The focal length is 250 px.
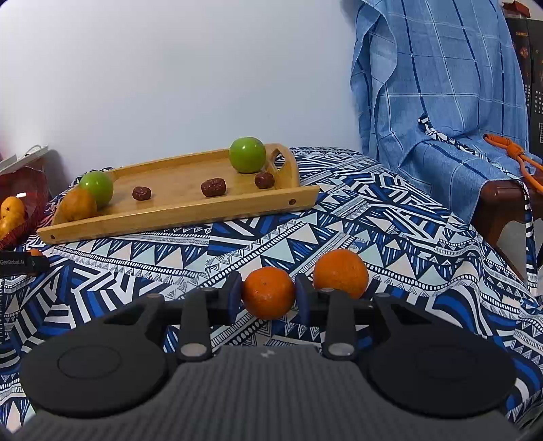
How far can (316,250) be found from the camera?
0.734 ft

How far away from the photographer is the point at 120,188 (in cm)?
39.0

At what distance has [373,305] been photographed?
8.5cm

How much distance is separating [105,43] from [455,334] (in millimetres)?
817

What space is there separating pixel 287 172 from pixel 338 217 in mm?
88

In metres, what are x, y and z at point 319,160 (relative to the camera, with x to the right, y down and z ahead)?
(0.100, -0.108, 0.478)

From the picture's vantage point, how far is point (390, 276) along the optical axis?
18.9cm

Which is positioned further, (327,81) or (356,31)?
(327,81)

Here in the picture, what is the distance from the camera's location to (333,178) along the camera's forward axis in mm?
379

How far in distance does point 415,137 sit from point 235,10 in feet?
1.754

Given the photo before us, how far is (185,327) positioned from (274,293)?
0.216 feet

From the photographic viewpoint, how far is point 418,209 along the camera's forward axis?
0.970 feet

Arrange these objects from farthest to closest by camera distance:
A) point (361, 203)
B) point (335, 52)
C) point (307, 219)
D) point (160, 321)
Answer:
1. point (335, 52)
2. point (361, 203)
3. point (307, 219)
4. point (160, 321)

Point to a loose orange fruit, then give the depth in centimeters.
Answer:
(341,272), 15.9 centimeters

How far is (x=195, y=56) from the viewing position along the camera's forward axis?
52.8 cm

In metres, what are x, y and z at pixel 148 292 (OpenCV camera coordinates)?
(-0.099, 0.063, 0.186)

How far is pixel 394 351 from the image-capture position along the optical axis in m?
0.052

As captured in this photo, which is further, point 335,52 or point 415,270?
point 335,52
